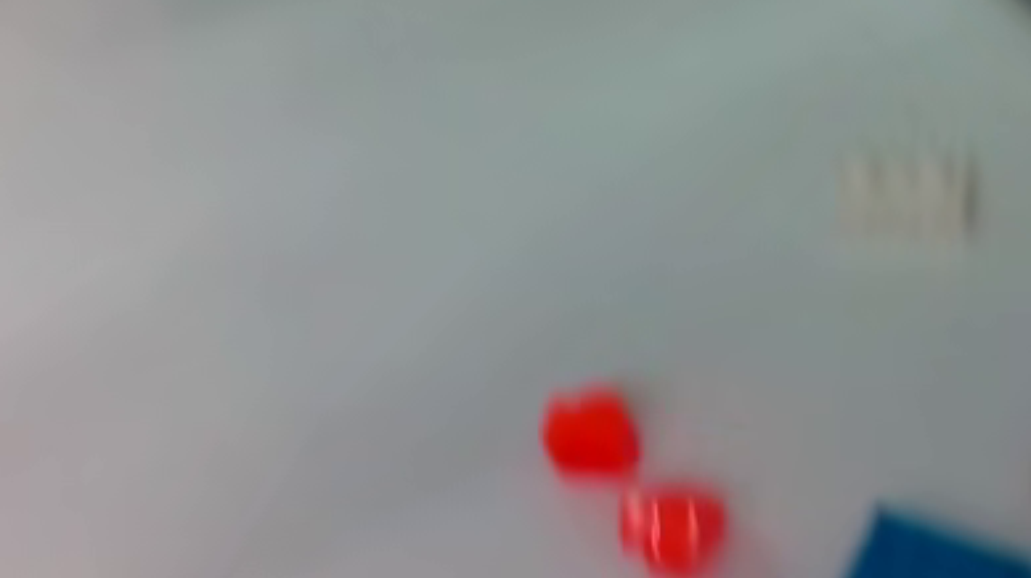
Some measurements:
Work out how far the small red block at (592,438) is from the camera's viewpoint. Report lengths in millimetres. Around 320 mm
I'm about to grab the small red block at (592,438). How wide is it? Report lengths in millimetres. Around 19 mm
